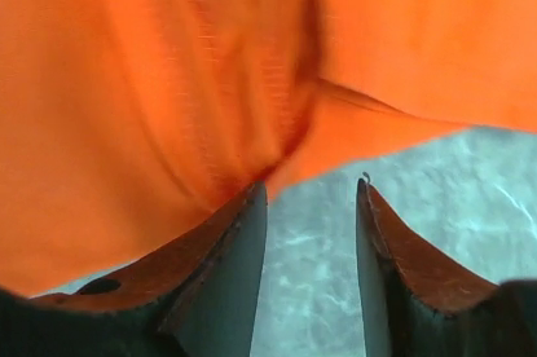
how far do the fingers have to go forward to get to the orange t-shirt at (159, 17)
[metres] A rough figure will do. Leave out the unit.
0.04
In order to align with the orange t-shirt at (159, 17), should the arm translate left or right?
left
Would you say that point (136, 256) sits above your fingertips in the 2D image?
no
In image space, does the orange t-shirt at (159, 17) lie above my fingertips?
yes
